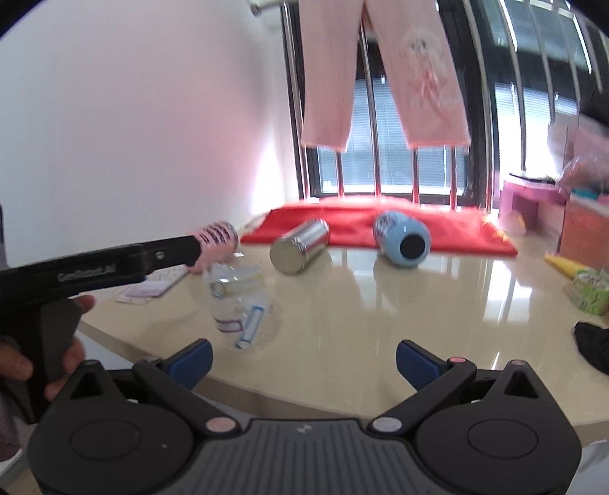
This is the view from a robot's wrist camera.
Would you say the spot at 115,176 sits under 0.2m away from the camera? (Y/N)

N

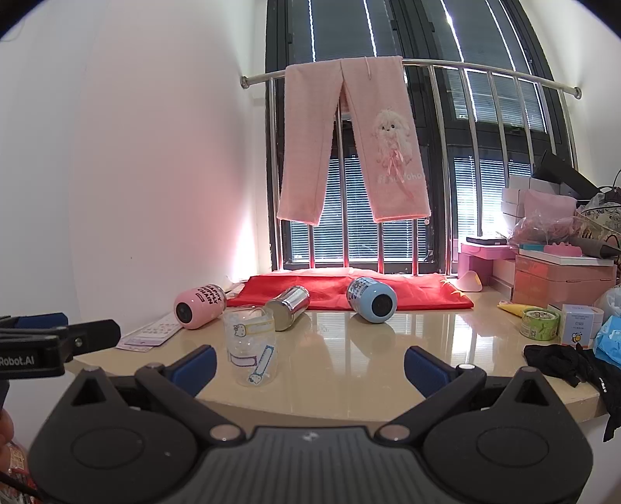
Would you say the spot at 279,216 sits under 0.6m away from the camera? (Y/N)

N

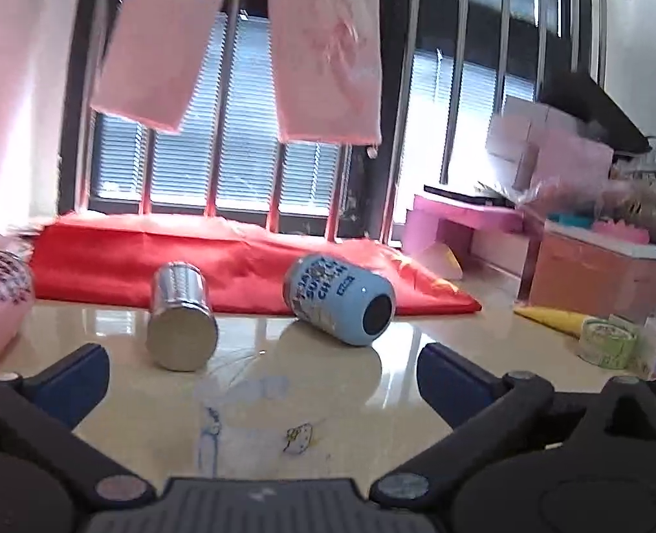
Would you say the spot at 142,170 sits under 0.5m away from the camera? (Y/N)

N

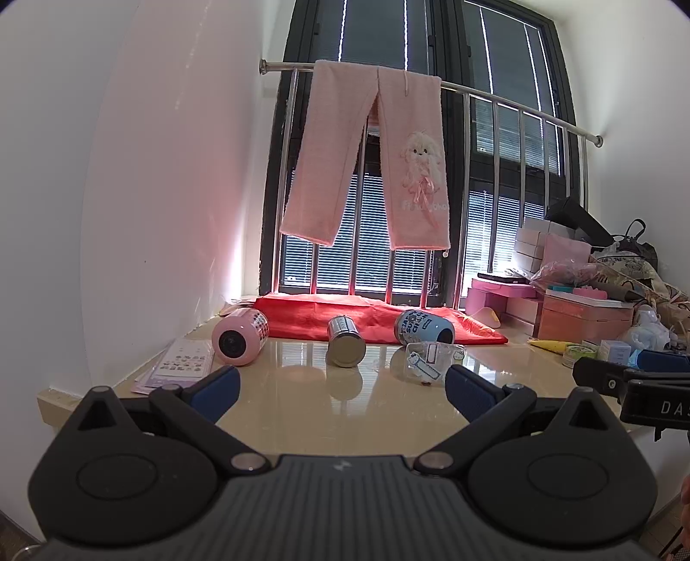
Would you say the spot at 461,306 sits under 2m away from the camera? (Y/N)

Y

